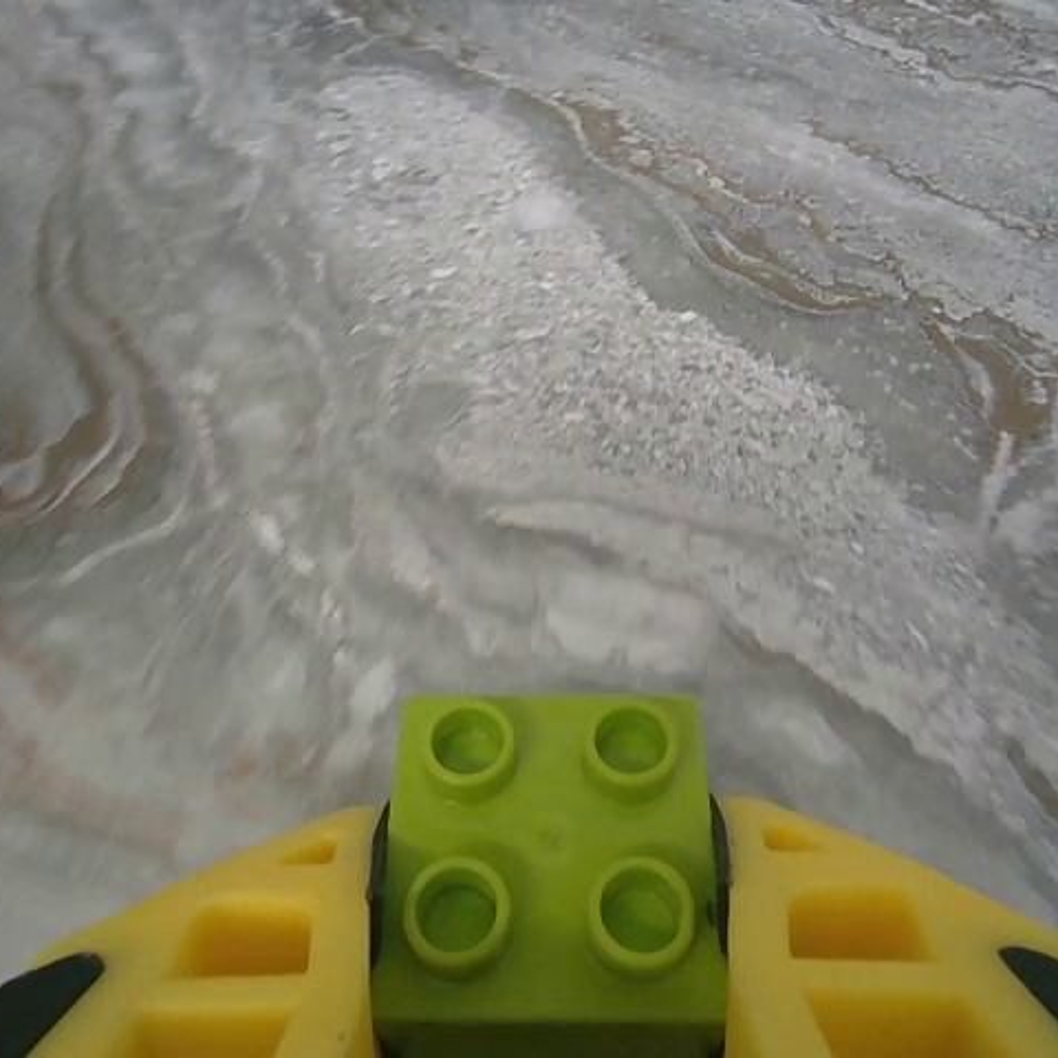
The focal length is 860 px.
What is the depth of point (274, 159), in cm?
18.0
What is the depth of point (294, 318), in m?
0.156
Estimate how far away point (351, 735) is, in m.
0.115
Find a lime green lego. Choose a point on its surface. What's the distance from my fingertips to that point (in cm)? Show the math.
Where the fingertips would meet: pixel (543, 855), depth ~ 9.3 cm
Lime green lego: pixel (547, 871), depth ~ 7.8 cm
Forward = object depth - fingertip depth = 7.8 - 9.3 = -1.5 cm
Right of the fingertips ~ 0.0 cm
Down from the fingertips ~ -0.4 cm
Straight-line distance = sqrt(forward**2 + right**2 + down**2) = sqrt((-1.5)**2 + 0.0**2 + (-0.4)**2) = 1.6 cm
